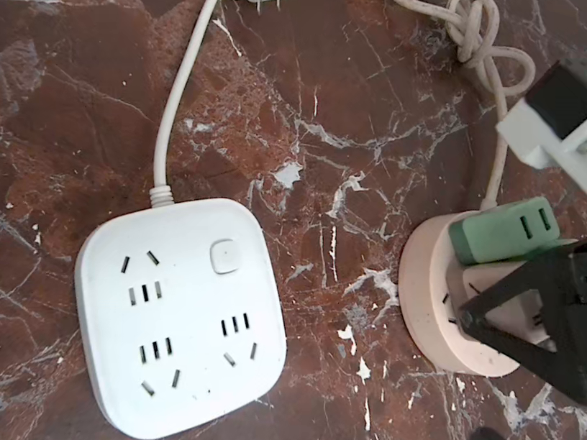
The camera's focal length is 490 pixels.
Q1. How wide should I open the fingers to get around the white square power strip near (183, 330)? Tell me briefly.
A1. roughly 99 mm

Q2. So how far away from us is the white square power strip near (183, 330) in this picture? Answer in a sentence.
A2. It's 233 mm away.

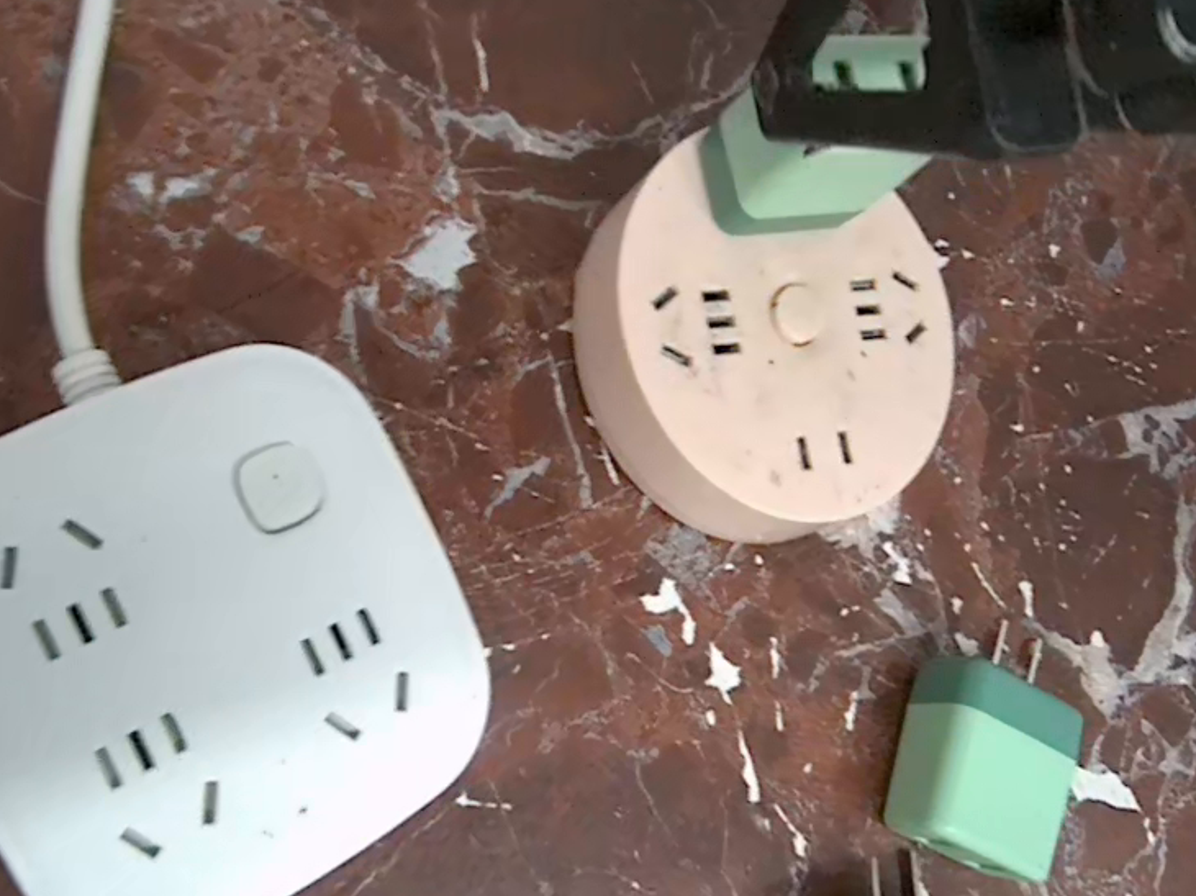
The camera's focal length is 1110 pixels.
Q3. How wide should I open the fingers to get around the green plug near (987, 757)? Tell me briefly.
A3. roughly 47 mm

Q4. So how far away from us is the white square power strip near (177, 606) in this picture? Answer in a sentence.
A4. It's 214 mm away.

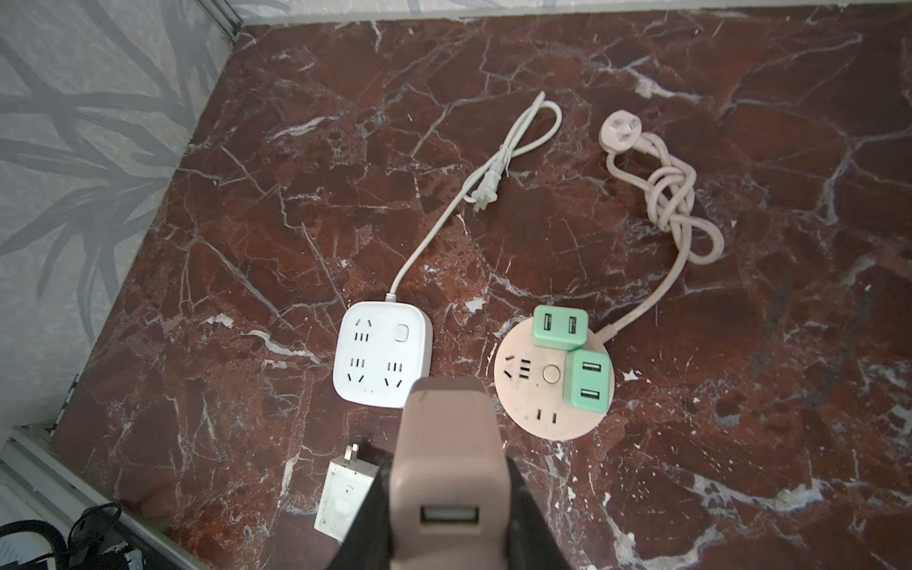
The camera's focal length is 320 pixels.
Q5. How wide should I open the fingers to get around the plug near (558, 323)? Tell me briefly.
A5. roughly 40 mm

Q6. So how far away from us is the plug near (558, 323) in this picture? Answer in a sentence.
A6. It's 248 mm away.

